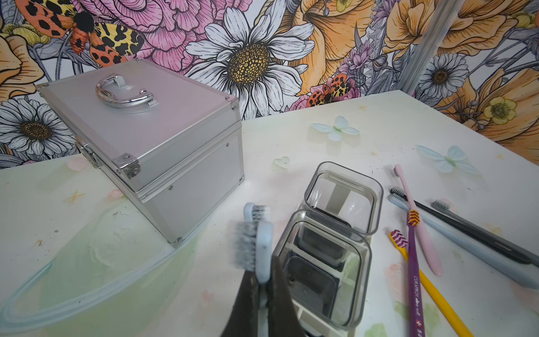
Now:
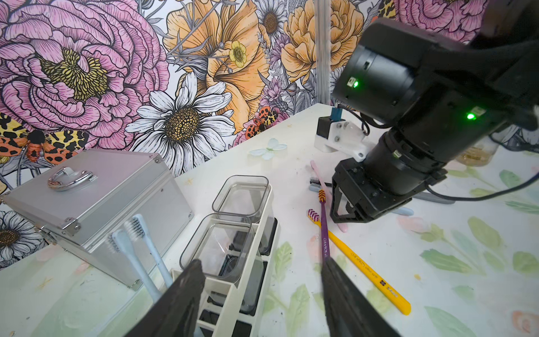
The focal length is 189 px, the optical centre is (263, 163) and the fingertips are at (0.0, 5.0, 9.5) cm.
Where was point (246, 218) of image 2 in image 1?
[355, 235]
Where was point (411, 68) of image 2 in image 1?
out of view
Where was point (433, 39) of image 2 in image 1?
out of view
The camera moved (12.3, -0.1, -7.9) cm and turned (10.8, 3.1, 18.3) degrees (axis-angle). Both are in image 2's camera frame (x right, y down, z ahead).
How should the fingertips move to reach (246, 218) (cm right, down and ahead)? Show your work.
Same point in image 1: (355, 235)
Lens distortion: small
With the camera's turn undone = (355, 235) rotated by (-10.8, -3.1, -18.3) degrees = (374, 242)
Parallax in x = 374 − 246 = 128 px
Pixels from centre = 374 − 263 = 111 px
Depth = (focal length × move right − pixels from centre × move ahead) / parallax = (189 × 12.3 − 111 × (-7.9)) / 128 = (2324.7 − (-876.9)) / 128 = 3201.6 / 128 = 25.0 cm
Right of the camera ≈ -2.2 cm
Down from the camera ≈ 6.9 cm
Offset = (right, down, depth) − fingertips = (-2.2, 6.9, 25.0) − (0.0, 5.0, 9.5) = (-2.2, 1.9, 15.5) cm
Between the fingers? no
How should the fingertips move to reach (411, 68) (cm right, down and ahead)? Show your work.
Same point in image 1: out of view, so can't triangulate
Depth by eye ≈ 14.8 cm
Right of the camera ≈ 11.6 cm
Down from the camera ≈ -6.9 cm
Offset = (right, down, depth) − fingertips = (11.6, -6.9, 14.8) − (0.0, 5.0, 9.5) = (11.6, -11.9, 5.3) cm
Between the fingers? no
